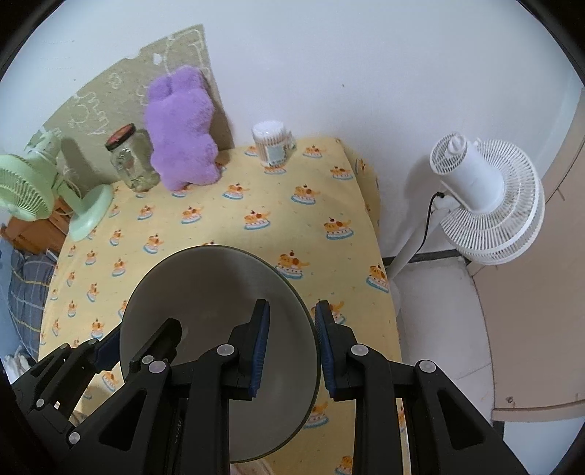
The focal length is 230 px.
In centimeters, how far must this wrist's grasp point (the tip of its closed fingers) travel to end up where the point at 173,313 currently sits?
8.2

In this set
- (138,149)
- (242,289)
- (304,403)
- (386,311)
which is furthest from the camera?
(138,149)

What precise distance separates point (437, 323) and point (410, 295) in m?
0.197

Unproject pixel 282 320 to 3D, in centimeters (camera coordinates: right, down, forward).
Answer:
(-0.5, 3.7, 11.6)

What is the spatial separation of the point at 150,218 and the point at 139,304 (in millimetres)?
294

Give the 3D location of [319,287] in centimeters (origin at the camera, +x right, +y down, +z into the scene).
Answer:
(3.3, 4.3, 26.1)

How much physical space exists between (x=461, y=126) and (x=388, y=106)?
213mm

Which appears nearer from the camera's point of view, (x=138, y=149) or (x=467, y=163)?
(x=467, y=163)

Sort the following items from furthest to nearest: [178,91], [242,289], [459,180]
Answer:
[459,180], [178,91], [242,289]

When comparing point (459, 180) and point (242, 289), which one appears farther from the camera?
point (459, 180)

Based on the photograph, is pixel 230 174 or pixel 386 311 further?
pixel 230 174

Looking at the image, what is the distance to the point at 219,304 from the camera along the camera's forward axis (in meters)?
0.146

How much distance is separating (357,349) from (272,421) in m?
0.066

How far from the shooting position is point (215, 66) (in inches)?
10.69

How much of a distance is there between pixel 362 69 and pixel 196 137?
31.0 cm

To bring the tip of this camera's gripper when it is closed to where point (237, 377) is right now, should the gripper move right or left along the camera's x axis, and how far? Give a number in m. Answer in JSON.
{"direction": "left", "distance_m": 0.019}

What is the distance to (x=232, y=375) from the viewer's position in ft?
0.224

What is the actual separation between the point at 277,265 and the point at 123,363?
0.685 feet

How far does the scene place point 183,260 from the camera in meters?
0.128

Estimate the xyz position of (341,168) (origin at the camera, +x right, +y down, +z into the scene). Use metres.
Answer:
(0.085, -0.139, 0.358)

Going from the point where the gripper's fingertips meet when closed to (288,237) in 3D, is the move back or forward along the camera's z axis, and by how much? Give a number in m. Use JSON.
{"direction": "forward", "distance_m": 0.169}

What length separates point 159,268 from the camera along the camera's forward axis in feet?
0.406

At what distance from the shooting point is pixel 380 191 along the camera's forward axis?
55.9cm

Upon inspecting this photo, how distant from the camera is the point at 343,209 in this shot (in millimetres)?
313

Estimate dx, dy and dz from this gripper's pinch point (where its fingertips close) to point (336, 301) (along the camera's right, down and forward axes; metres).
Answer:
(0.050, 0.022, 0.121)

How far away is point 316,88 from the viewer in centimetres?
32.7

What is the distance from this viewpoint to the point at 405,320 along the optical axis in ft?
2.891
